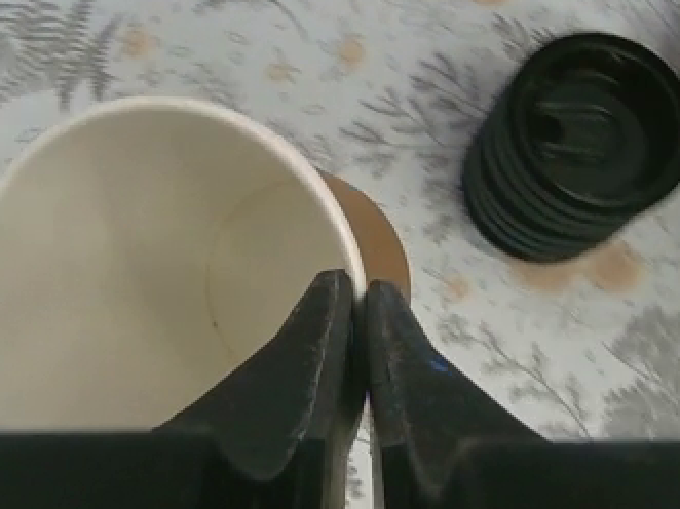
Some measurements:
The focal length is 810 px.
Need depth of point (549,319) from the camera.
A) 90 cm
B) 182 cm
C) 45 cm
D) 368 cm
C) 45 cm

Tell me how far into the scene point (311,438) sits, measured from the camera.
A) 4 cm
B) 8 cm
B) 8 cm

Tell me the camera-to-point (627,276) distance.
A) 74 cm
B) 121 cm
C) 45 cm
C) 45 cm

